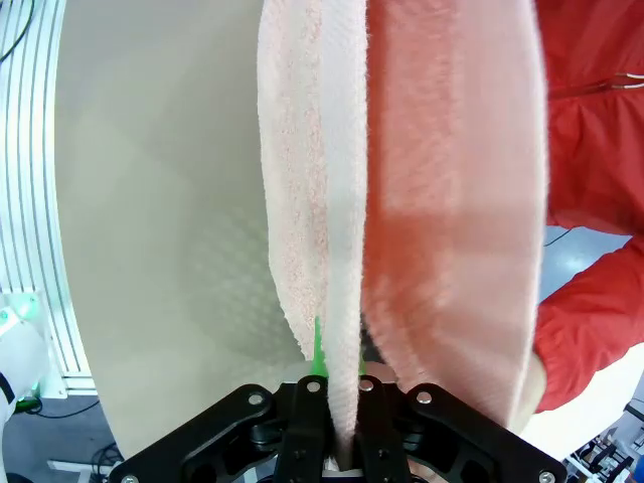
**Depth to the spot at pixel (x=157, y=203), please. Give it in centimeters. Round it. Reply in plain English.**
Roughly 45 centimetres.

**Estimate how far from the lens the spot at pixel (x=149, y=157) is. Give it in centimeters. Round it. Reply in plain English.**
It's about 44 centimetres away.

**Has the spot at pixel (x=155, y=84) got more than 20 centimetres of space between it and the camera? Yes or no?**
Yes.

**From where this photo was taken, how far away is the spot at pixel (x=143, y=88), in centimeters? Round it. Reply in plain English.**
I'd estimate 41 centimetres.

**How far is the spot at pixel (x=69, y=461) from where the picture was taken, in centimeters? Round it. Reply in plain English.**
I'd say 146 centimetres.

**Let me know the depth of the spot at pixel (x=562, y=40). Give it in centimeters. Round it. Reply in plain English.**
It's about 33 centimetres away.

